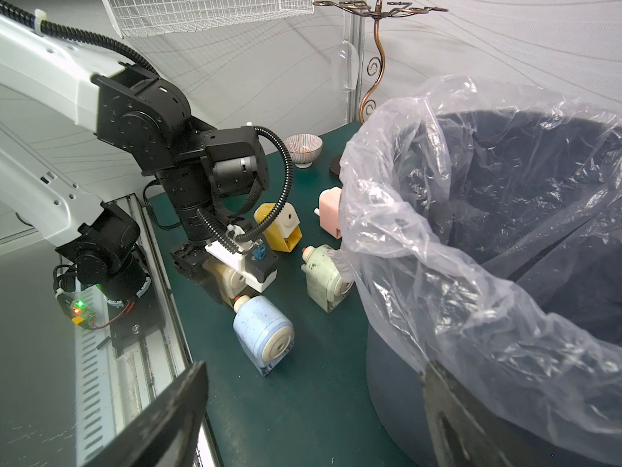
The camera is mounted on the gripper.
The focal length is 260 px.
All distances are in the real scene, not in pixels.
[INFO] point <27, 390> to point <85, 408> dist: 92 millimetres.
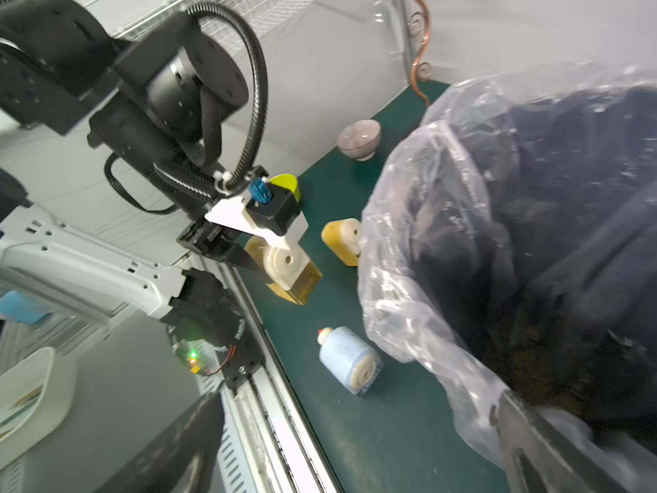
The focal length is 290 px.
[INFO] point <298, 467> to point <303, 428> dist: 43 millimetres.
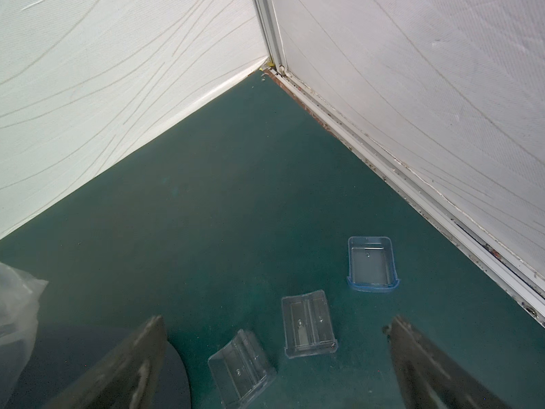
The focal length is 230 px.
[INFO] point <296, 100> to point <116, 162> dist: 444 millimetres.
